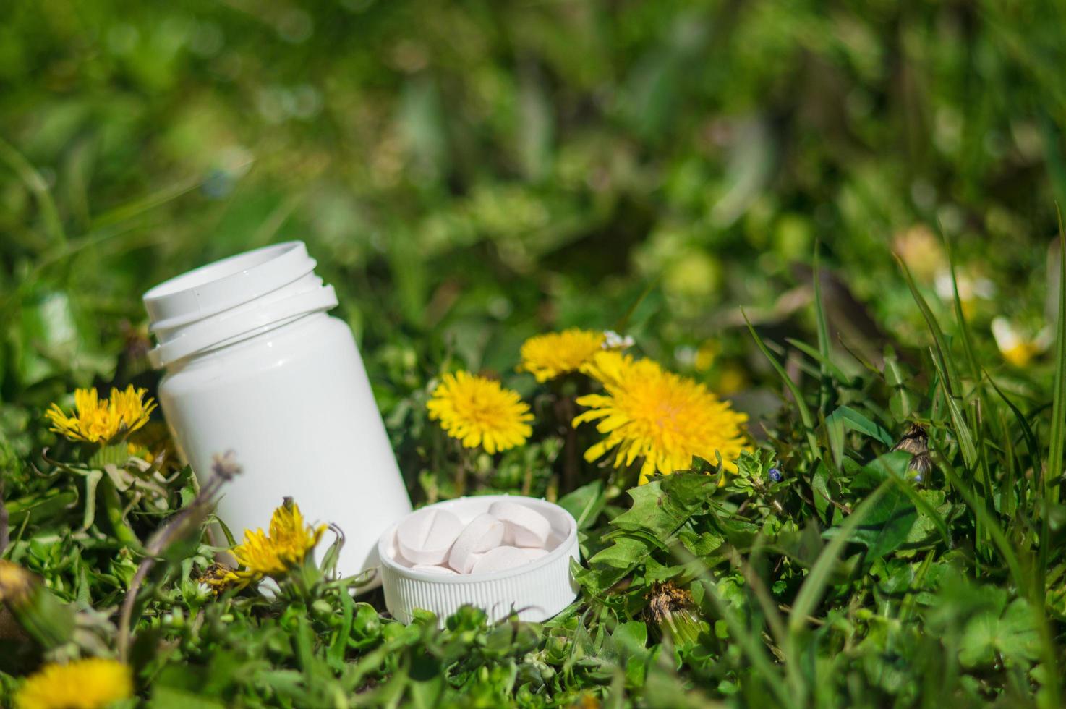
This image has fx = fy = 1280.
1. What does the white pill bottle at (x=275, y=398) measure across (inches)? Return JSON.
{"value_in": 1.7}
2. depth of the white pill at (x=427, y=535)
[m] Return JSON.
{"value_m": 0.268}
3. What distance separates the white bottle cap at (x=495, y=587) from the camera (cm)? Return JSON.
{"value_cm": 25.4}
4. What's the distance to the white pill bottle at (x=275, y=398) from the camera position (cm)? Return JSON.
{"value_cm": 26.5}
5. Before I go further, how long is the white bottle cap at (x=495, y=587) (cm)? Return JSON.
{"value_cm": 4.0}
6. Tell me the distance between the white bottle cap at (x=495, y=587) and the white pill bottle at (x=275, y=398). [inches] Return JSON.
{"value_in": 2.4}
